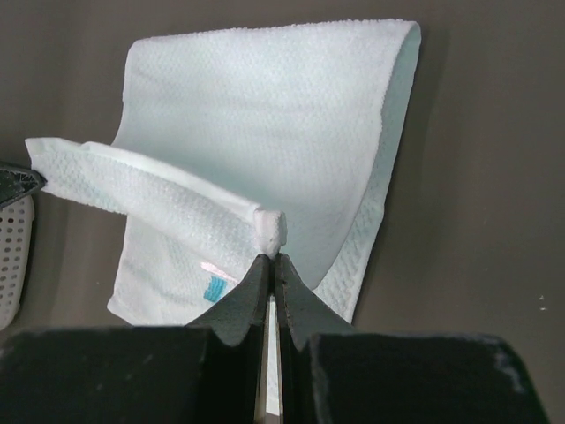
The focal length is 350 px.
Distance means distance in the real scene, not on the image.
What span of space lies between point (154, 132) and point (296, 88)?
134 mm

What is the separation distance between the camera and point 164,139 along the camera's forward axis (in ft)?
0.939

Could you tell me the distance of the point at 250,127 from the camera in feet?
0.816

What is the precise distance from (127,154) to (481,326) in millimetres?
230

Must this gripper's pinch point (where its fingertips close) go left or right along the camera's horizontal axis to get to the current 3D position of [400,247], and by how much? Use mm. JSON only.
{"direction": "right", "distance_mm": 73}

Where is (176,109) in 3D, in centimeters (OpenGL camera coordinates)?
(-8.7, 8.7, -28.2)

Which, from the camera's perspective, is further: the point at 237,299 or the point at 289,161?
the point at 289,161

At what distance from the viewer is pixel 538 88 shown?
17.3cm

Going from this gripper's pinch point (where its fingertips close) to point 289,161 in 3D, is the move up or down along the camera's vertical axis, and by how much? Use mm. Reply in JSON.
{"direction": "up", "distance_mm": 55}

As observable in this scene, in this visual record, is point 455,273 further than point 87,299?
No

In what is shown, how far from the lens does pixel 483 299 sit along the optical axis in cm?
18.0

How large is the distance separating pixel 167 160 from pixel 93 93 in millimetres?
174

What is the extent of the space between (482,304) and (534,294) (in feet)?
0.078

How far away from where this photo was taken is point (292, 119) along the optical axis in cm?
23.0

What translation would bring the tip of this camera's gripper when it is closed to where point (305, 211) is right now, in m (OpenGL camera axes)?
(0.017, 0.022, -0.061)

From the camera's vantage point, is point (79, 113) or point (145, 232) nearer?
point (145, 232)

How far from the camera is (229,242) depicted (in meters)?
0.174

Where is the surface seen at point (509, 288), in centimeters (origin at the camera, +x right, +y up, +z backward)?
(11.6, -3.7, -17.4)

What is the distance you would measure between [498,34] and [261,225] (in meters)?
0.165

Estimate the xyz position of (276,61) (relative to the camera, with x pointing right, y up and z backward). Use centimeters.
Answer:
(-0.4, 10.4, -23.4)

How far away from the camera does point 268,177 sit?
0.232m

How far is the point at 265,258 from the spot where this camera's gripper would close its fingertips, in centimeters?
1.5

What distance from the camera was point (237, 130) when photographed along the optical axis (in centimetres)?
25.4

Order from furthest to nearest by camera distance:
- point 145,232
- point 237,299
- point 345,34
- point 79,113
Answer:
point 79,113 → point 145,232 → point 345,34 → point 237,299

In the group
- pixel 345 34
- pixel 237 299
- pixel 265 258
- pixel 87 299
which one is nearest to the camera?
pixel 237 299

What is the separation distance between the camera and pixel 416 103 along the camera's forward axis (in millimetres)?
203

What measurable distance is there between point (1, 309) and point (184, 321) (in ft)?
0.903
